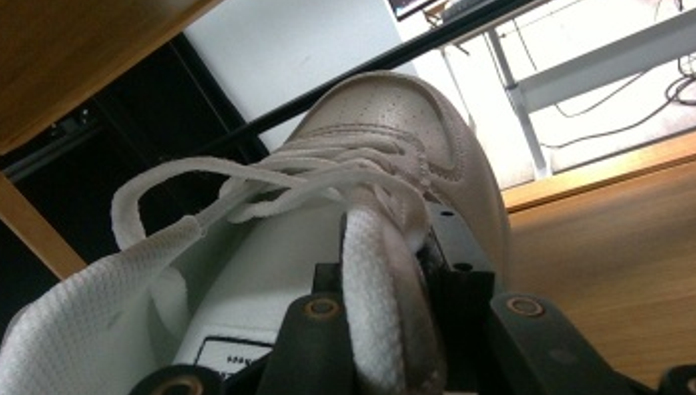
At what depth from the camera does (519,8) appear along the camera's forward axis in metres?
0.90

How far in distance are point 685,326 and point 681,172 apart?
0.09 metres

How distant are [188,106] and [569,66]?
1.37 metres

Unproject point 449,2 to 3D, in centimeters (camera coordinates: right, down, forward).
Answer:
(35.0, -66.8, 149.9)

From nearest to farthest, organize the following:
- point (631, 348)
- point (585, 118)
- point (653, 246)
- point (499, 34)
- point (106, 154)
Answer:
1. point (631, 348)
2. point (653, 246)
3. point (106, 154)
4. point (499, 34)
5. point (585, 118)

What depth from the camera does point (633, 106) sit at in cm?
182.4

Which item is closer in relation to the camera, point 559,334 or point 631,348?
point 559,334

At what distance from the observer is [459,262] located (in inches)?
3.21

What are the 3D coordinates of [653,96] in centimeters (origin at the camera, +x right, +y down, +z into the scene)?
(130.0, -43.0, 181.3)

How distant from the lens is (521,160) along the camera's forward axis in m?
1.88

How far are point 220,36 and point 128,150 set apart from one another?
61.2 centimetres

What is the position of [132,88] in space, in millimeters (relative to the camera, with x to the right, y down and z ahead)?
(-701, -354, 1439)

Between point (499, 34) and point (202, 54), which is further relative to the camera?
point (202, 54)

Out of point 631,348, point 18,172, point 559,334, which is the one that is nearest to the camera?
point 559,334

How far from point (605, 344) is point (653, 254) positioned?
4.9 cm

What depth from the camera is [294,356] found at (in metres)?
0.06

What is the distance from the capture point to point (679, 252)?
0.17 m

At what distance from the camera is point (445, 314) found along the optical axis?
7.8 centimetres

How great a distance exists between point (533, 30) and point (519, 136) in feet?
1.54

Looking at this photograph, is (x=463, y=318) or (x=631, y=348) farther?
(x=631, y=348)

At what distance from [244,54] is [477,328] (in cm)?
180.7

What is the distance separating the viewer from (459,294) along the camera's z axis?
0.08m

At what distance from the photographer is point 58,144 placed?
4.072 ft
